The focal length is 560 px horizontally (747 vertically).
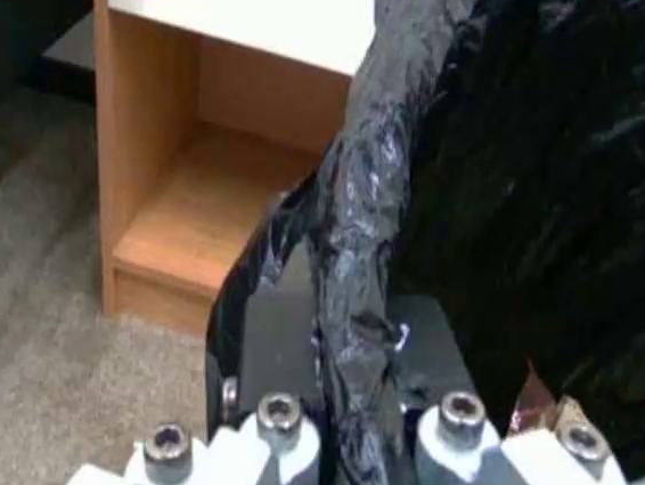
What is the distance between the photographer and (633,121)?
188 millimetres

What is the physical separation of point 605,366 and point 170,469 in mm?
193

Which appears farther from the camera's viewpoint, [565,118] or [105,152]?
[105,152]

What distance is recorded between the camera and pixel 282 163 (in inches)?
31.83

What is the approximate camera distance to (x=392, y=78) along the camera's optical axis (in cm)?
11.9

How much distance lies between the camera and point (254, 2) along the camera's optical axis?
1.510ft

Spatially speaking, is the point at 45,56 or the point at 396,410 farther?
the point at 45,56

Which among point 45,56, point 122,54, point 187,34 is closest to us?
point 122,54

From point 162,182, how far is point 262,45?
0.29 metres

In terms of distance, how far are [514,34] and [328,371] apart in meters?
0.10

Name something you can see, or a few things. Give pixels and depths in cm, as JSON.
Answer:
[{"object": "folded liner", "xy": [359, 353], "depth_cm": 10.0}]

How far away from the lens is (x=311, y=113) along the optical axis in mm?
833

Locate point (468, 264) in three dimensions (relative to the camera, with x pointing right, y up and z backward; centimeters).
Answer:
(5.0, -0.6, -19.7)

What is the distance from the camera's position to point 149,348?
24.18 inches

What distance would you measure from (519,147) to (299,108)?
0.67 metres

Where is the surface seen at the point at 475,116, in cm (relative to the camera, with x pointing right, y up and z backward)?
(4.3, 2.7, -16.3)

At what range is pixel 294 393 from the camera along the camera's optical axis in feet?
0.32

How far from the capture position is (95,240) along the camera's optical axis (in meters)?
0.72
